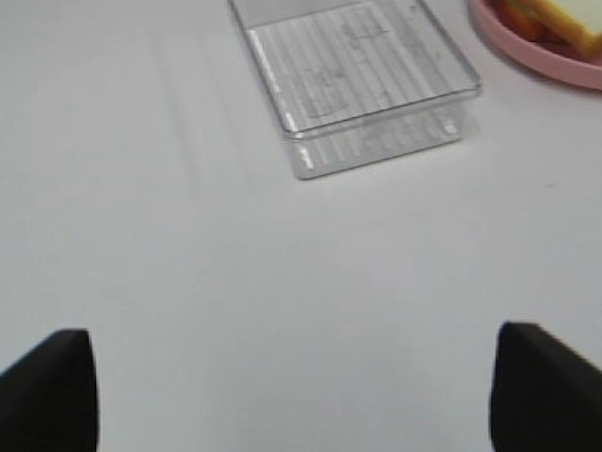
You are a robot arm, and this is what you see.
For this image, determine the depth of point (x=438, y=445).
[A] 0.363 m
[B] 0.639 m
A
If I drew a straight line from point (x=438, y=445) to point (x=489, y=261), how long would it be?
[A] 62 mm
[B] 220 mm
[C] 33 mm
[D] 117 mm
D
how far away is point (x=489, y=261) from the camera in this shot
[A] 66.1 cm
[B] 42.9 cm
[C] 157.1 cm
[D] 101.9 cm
B
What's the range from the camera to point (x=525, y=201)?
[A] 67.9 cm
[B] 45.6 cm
B
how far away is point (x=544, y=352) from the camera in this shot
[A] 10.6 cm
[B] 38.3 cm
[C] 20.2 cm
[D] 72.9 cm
A
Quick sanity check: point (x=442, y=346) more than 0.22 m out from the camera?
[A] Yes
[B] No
A
